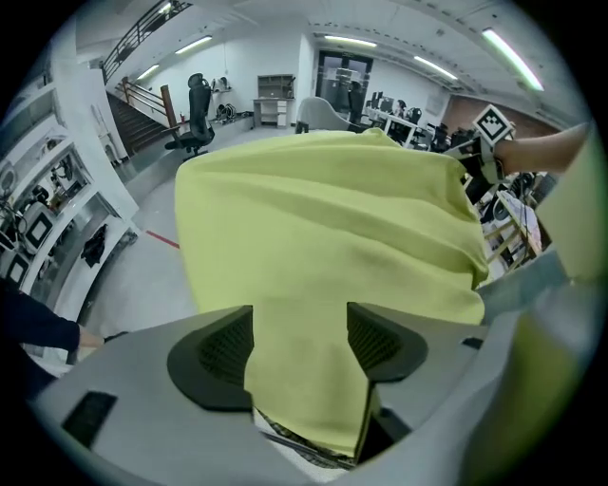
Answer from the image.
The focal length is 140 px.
estimated depth of the surface at column 190, row 137:
1.19 m
viewer distance to the surface at column 199, row 160:
0.30 m
depth reading for the surface at column 199, row 138:
1.25 m
closer to camera (the surface at column 396, row 134 vs the surface at column 301, row 109):
the surface at column 301, row 109
dist the surface at column 183, row 170 to the surface at column 178, row 195:
0.09 m
the surface at column 199, row 138–the surface at column 199, row 160 distance:
1.64 m
